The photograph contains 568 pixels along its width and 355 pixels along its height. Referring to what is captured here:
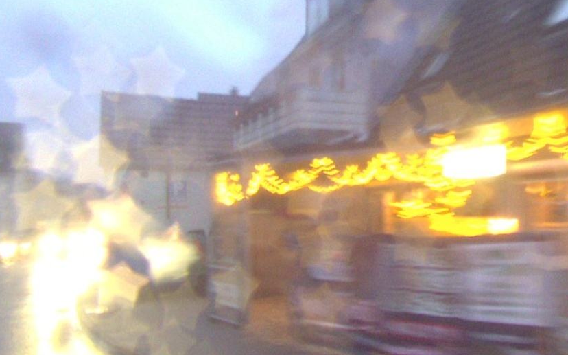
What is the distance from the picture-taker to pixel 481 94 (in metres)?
11.3

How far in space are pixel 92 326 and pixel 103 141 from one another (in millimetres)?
9280

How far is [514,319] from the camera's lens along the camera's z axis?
6.22m

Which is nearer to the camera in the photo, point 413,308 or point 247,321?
point 413,308

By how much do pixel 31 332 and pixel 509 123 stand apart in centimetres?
883

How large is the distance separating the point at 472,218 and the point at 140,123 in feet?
52.6

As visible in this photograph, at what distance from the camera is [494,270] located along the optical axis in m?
6.41

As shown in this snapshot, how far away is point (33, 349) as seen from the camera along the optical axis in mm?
10773

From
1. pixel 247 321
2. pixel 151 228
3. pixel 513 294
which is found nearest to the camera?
pixel 513 294

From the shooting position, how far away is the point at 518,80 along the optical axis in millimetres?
10153

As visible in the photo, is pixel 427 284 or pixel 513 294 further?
pixel 427 284

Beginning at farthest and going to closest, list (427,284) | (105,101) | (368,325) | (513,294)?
(105,101) > (368,325) > (427,284) > (513,294)

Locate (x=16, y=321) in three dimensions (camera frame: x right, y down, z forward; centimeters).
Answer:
(-524, 279, 1421)

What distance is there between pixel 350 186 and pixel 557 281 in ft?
30.1

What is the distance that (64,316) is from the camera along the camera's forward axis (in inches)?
602

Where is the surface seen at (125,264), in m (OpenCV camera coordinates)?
(-4.54, 2.50, 20.57)

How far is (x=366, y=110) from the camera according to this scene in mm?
15355

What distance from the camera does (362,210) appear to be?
1506 cm

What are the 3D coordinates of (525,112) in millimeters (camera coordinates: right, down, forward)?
(3287, -871, 9058)

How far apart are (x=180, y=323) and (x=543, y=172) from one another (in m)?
7.15

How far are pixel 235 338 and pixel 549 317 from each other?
5.72 metres

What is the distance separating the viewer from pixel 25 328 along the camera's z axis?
13.2 meters

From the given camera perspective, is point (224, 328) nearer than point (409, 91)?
Yes
